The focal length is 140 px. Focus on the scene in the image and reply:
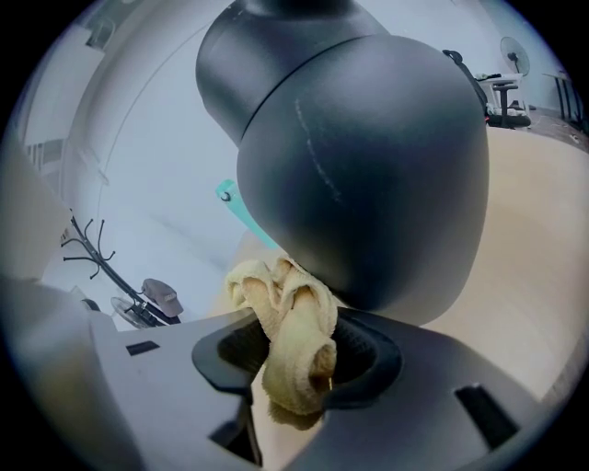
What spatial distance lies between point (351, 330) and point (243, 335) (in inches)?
2.40

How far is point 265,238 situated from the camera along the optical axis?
41.9 cm

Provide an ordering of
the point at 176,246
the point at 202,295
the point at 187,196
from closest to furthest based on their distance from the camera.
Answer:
the point at 187,196
the point at 176,246
the point at 202,295

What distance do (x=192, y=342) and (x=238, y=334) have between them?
24mm

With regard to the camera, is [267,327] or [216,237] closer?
[267,327]

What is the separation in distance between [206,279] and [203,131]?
1.252 m

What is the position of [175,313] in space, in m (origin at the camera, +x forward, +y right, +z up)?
(0.632, -0.731, -0.462)

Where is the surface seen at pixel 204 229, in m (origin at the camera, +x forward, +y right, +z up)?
(0.990, -0.715, 0.059)

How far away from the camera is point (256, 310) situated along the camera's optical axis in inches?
3.10

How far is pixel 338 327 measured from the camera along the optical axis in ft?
0.255

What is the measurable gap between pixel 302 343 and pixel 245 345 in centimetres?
3.3

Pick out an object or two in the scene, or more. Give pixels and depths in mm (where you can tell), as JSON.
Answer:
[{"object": "kettle", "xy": [368, 156]}, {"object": "bunched yellow cloth", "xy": [285, 308], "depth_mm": 80}]

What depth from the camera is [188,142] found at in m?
0.696

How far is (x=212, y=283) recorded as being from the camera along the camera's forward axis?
124.8 centimetres

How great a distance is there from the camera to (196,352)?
41 mm

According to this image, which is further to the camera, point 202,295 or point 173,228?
point 202,295

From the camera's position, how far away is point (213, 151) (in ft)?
2.469

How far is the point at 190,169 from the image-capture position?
0.782 meters
